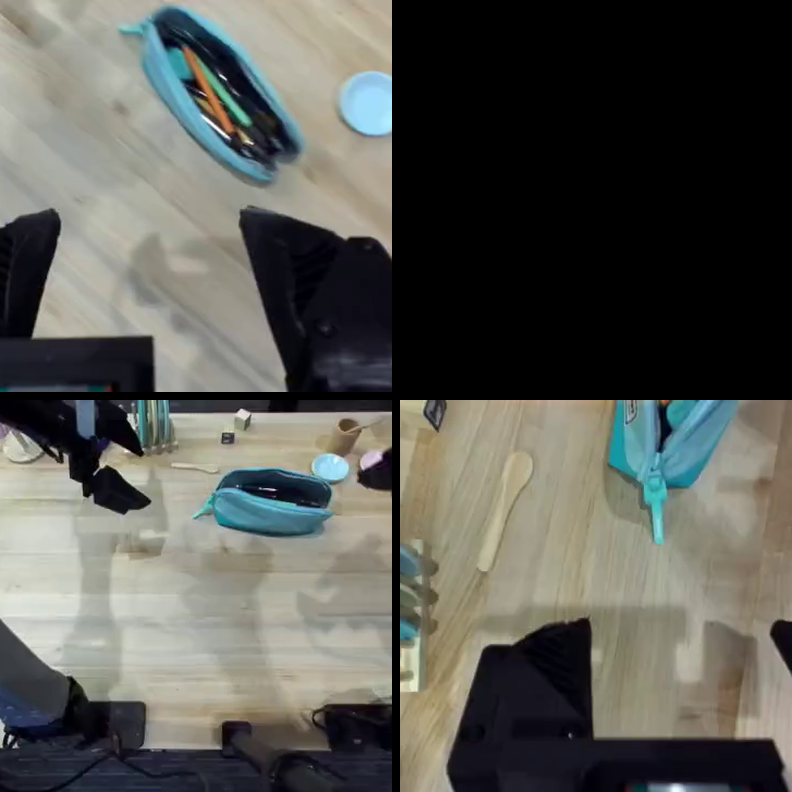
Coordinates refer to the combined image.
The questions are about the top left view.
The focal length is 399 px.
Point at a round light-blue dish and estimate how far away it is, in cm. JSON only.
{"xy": [375, 103], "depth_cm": 49.1}
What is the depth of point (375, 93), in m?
0.491
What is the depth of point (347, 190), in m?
0.493
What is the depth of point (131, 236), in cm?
50.7
